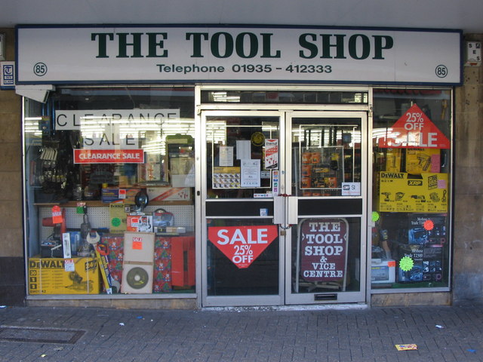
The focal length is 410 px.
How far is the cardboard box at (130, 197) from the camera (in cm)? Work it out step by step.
Edge pixels: (119, 190), (139, 190)
Actual span: about 25.8 cm
Span in pixels = 139 - 119 = 20 px
Depth = focal length * actual span / span in pixels = 410 * 25.8 / 20 = 528.9 cm
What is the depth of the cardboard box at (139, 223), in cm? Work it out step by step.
Edge pixels: (126, 223), (152, 224)
Actual span: about 32.0 cm
Span in pixels = sqrt((152 - 126)^2 + (224 - 223)^2) = 26 px
Depth = focal length * actual span / span in pixels = 410 * 32.0 / 26 = 504.6 cm
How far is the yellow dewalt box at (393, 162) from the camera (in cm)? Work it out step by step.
Edge pixels: (394, 148), (392, 172)
Actual span: about 29.3 cm
Span in pixels = sqrt((394 - 392)^2 + (172 - 148)^2) = 24 px
Depth = focal length * actual span / span in pixels = 410 * 29.3 / 24 = 500.5 cm
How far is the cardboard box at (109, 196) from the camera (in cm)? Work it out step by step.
Edge pixels: (101, 195), (118, 195)
Actual span: about 21.6 cm
Span in pixels = 118 - 101 = 17 px
Depth = focal length * actual span / span in pixels = 410 * 21.6 / 17 = 520.9 cm
